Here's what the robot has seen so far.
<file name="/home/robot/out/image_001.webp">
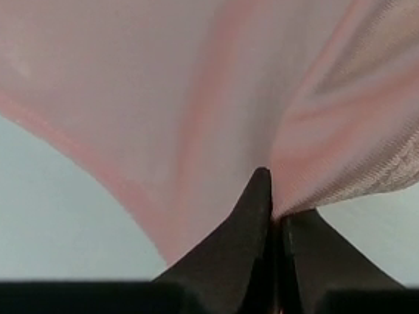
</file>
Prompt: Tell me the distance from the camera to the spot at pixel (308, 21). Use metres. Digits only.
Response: 0.164

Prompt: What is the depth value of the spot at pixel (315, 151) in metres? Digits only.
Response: 0.177

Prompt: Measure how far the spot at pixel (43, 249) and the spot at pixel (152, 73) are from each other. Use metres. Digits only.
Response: 0.097

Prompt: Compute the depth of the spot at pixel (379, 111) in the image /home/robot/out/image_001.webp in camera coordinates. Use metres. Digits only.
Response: 0.164

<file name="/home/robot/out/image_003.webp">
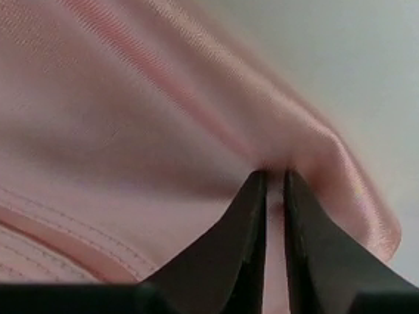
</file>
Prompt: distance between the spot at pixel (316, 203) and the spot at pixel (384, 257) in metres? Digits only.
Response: 0.063

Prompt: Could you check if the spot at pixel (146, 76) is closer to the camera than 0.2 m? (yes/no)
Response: yes

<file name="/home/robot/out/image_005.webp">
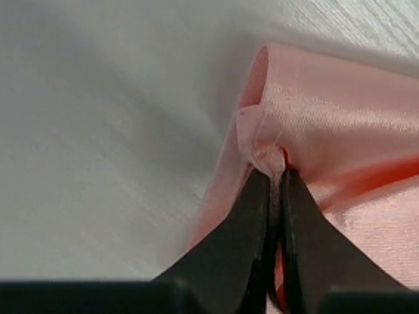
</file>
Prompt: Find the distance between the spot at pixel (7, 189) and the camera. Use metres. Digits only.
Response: 0.160

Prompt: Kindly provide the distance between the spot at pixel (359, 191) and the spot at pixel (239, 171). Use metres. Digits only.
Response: 0.033

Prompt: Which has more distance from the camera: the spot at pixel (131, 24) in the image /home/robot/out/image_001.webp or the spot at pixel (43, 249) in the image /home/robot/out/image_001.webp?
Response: spot at pixel (43, 249) in the image /home/robot/out/image_001.webp

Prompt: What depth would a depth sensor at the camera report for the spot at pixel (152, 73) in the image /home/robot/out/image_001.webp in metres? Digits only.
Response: 0.190

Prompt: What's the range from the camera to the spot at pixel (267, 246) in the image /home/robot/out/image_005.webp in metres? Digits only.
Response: 0.095

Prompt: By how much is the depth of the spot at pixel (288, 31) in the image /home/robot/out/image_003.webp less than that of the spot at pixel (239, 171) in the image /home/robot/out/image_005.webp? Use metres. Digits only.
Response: 0.032

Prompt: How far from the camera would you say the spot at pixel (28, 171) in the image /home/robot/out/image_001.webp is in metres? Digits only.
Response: 0.229

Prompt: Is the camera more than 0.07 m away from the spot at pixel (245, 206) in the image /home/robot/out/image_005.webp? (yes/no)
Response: yes

